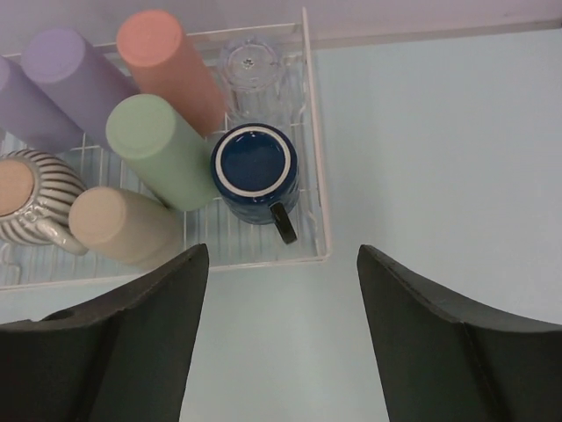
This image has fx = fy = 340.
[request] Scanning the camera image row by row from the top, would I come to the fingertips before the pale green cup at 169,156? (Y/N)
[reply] N
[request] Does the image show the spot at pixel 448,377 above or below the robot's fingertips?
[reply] Below
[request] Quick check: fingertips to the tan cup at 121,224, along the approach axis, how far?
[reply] Approximately 94 mm
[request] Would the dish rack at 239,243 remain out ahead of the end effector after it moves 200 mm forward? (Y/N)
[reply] N
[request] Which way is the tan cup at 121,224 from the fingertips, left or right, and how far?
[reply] Left by 137 mm
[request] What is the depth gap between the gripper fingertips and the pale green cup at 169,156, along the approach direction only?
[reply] Approximately 141 mm
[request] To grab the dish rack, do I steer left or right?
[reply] Left
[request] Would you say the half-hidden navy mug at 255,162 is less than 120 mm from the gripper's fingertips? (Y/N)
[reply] N
